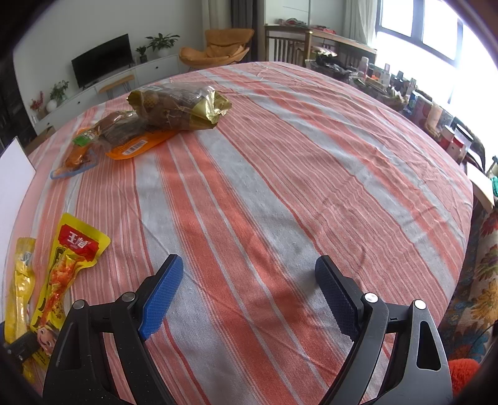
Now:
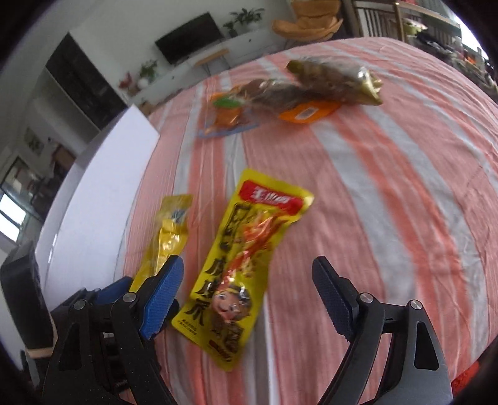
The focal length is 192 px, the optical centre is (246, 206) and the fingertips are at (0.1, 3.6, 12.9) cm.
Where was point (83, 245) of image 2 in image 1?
out of view
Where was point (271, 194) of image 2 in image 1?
[80, 239]
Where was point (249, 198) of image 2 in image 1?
[66, 242]
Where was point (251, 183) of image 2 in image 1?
[66, 228]
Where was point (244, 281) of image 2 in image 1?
[56, 320]
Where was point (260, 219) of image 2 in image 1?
[64, 263]
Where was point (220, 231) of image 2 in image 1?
[47, 273]
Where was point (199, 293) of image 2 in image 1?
[34, 327]
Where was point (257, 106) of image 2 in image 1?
[101, 142]
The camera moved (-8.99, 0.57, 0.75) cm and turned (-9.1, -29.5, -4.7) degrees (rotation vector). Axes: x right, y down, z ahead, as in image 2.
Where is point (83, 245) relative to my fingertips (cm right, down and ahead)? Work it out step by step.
Match in image 1: out of view, so can't triangulate
Depth by eye ≈ 18.4 cm
Right of the camera ≈ -21.7 cm
Down from the camera ≈ 5.1 cm
From the fingertips = (right, down, depth) − fingertips = (-21.7, 5.1, 18.4) − (0.1, 3.6, 12.9) = (-21.8, 1.5, 5.5) cm
Would the fingertips close on that exact spot? no
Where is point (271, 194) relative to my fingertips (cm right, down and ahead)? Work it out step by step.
Match in image 1: (80, 239)
Lens distortion: too large to triangulate
Depth by eye ≈ 16.3 cm
Right of the camera = (x − centre x) × depth / focal length = (271 − 246) × 16.3 / 192 = 2.1 cm
Down from the camera = (y − centre y) × depth / focal length = (194 − 206) × 16.3 / 192 = -1.0 cm
From the fingertips = (right, down, depth) − fingertips = (2.1, -1.0, 16.3) − (0.1, 3.6, 12.9) = (2.0, -4.6, 3.4) cm
Would the fingertips close on that exact spot? no
